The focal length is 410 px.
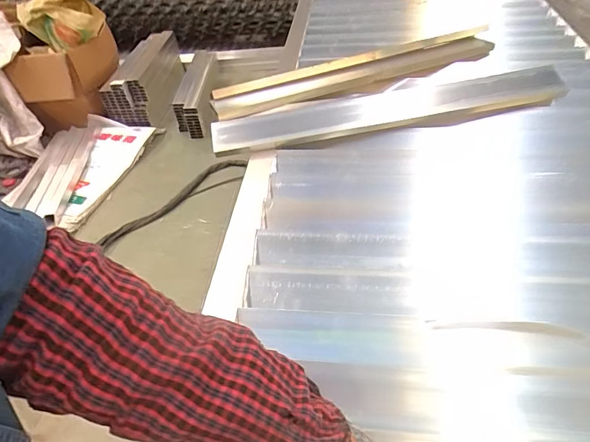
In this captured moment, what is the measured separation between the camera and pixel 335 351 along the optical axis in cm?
54.8

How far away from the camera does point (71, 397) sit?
0.282 m

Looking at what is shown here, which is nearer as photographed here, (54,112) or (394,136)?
(394,136)

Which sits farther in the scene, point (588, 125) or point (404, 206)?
point (588, 125)

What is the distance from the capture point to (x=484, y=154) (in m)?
0.790

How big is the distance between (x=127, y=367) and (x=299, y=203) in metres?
0.487

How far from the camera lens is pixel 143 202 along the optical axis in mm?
2117

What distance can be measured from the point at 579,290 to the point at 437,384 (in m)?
0.260

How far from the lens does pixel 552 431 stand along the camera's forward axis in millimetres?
461

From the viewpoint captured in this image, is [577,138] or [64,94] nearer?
[577,138]

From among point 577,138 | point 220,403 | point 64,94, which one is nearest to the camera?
point 220,403

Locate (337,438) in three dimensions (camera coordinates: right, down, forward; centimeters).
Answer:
(3.5, 18.1, 34.0)

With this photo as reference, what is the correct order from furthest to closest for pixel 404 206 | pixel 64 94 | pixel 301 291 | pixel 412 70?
pixel 64 94 > pixel 412 70 > pixel 404 206 > pixel 301 291

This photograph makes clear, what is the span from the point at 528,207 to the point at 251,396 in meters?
0.599

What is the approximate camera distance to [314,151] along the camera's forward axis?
0.838m

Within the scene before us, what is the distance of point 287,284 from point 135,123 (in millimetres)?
2015

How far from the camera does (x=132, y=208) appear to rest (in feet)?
6.950

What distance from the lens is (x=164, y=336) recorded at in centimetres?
31.3

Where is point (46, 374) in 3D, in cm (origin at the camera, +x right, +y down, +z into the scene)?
(-16.9, 10.4, 27.8)

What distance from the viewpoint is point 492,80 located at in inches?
34.43

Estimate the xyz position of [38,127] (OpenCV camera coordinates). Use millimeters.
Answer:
(-1413, -517, 2256)

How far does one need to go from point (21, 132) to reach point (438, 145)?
2.281 metres

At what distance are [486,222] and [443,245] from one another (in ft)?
0.290
